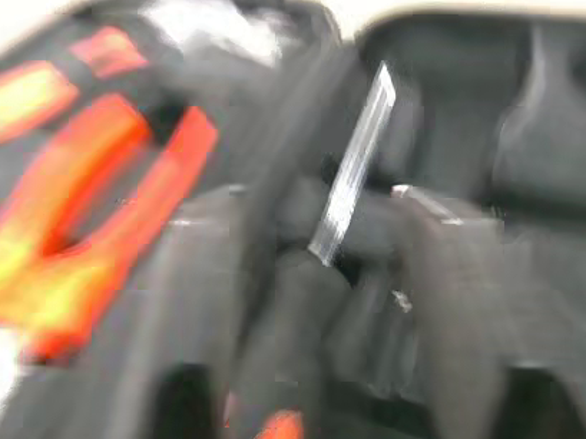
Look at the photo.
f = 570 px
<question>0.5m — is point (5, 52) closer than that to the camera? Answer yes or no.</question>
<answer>Yes</answer>
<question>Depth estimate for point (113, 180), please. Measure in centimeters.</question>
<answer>18.4cm</answer>
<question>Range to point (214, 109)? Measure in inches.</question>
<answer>7.8in</answer>
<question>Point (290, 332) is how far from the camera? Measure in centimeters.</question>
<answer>13.2cm</answer>
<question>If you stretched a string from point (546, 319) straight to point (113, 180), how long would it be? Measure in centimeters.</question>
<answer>14.9cm</answer>
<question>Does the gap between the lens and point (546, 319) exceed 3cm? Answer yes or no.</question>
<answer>Yes</answer>
